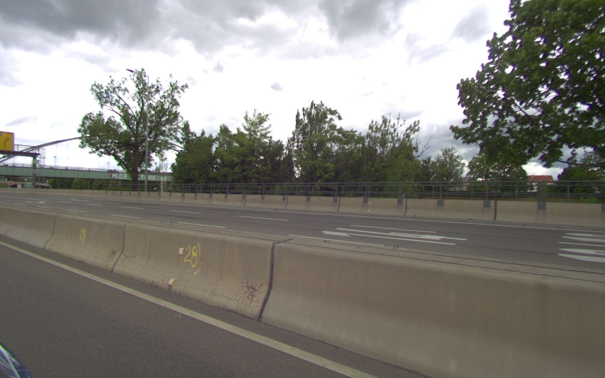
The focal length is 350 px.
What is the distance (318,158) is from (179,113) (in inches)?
1186

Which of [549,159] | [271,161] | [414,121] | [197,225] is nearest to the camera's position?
[197,225]

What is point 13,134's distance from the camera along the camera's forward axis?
4722 cm

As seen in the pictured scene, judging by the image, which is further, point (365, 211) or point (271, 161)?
point (271, 161)

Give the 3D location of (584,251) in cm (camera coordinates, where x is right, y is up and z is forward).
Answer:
(612, -131, 803)

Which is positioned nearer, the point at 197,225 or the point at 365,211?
the point at 197,225

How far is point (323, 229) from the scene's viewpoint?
11.8 meters

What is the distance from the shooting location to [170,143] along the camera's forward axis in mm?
47947

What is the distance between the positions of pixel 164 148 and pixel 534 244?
39.4 metres

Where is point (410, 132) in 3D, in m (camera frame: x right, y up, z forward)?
(7.87, 4.01, 26.16)

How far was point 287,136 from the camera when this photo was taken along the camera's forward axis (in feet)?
91.5

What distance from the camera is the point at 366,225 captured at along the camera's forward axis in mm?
12950

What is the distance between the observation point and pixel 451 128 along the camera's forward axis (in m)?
20.2

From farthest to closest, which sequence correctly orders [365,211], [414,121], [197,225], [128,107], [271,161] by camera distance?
[128,107] → [271,161] → [414,121] → [365,211] → [197,225]

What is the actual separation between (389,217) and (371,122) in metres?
12.8

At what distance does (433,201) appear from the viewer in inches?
605

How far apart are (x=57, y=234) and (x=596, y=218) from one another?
15.8m

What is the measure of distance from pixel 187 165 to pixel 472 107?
76.2ft

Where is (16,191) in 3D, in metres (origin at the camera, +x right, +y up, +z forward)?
(-42.87, -0.30, 51.32)

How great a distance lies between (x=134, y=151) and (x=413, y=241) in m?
43.8

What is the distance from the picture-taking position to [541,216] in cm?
1299

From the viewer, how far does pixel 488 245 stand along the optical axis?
8.74m

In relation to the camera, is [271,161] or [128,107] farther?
[128,107]
